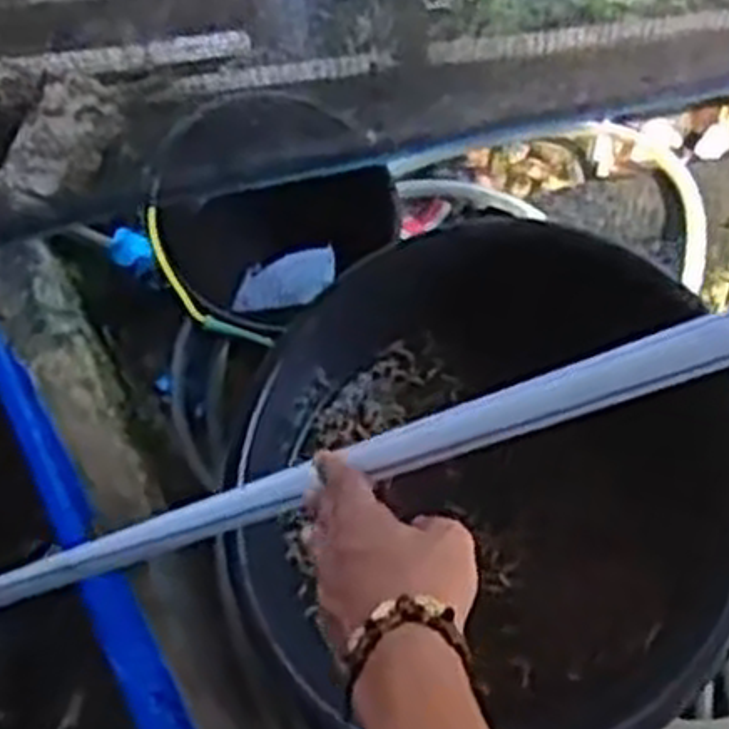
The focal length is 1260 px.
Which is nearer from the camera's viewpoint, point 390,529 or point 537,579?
point 390,529

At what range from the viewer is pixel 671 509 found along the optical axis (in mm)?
1258

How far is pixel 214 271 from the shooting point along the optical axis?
173.2cm

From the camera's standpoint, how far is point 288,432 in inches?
54.08

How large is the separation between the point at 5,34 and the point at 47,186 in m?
0.321

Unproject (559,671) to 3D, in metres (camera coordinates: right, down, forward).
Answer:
(0.201, 0.316, 1.268)

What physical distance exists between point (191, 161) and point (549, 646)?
2.048 ft

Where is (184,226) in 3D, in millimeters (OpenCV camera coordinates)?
(-234, -179, 1681)

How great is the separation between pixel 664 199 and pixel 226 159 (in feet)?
1.893

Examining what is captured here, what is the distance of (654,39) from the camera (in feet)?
5.368

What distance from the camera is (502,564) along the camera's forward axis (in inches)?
50.30

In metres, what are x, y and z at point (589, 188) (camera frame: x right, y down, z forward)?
(0.292, -0.227, 1.631)

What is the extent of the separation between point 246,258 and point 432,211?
0.265m

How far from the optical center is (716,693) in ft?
4.260

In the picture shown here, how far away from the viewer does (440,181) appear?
166.6 centimetres

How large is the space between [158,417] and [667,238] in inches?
26.08

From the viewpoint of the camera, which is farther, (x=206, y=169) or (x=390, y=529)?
(x=206, y=169)

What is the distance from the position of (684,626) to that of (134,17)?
1.054 meters

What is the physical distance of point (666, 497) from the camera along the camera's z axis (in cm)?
125.8

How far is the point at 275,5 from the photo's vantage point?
1746 millimetres
